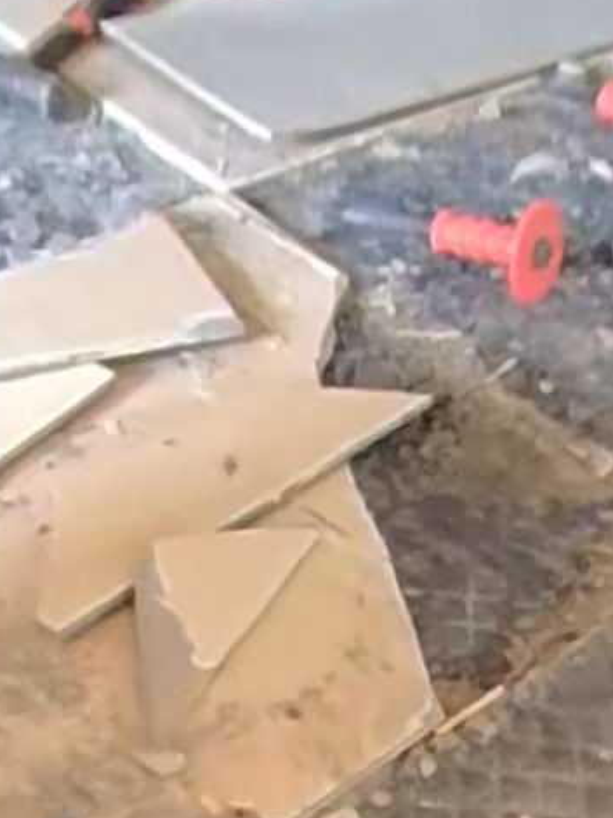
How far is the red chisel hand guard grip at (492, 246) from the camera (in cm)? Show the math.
Opposite edges: (430, 248), (565, 248)
Physical size ≈ 10.4 cm
Apparent size = 565 - 430 = 135 px
Focal length ≈ 1240 px
Distance from the camera = focal length * physical size / apparent size = 1240 * 10.4 / 135 = 95.5 cm
